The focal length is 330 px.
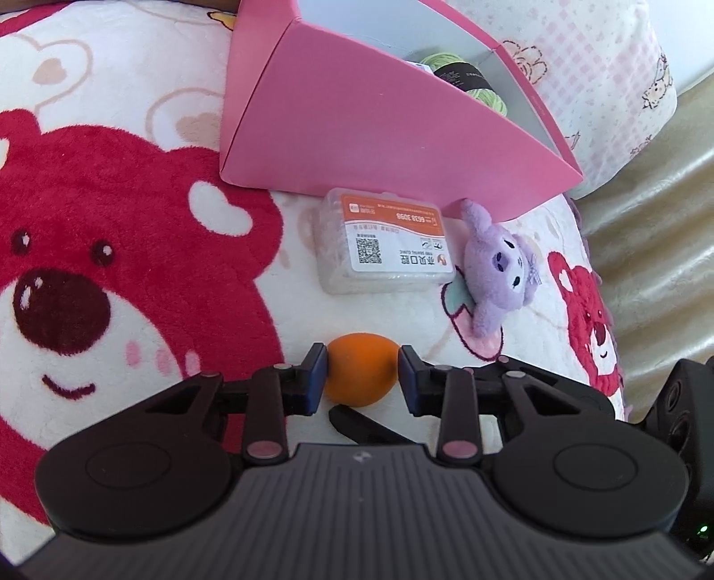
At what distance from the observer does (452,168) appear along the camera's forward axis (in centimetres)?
20.3

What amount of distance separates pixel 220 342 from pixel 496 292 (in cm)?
19.5

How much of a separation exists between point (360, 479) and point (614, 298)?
2.775 feet

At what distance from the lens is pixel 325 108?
13.5 centimetres

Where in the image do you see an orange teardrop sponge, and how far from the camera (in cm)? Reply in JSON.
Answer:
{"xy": [362, 375], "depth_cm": 14.6}

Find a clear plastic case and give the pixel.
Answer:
(384, 243)

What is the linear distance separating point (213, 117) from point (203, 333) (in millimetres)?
139

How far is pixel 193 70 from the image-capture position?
18.6cm

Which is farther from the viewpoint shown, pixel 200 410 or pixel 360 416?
pixel 360 416

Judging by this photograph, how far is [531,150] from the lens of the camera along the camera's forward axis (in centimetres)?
19.2

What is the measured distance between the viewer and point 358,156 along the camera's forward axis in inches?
6.88

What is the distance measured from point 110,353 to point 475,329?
0.233 metres

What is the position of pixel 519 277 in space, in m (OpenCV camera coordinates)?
(0.130, 0.002, 0.250)

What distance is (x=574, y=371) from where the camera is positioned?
314mm

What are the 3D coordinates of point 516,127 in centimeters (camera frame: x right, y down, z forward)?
(9.2, -8.7, 16.7)

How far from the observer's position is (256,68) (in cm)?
11.9

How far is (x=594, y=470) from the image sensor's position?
0.148 ft

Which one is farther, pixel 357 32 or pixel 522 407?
pixel 357 32

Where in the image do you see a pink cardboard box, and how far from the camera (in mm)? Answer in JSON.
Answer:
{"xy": [357, 134], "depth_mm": 157}

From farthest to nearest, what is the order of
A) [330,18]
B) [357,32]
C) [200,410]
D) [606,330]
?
[606,330] → [357,32] → [330,18] → [200,410]
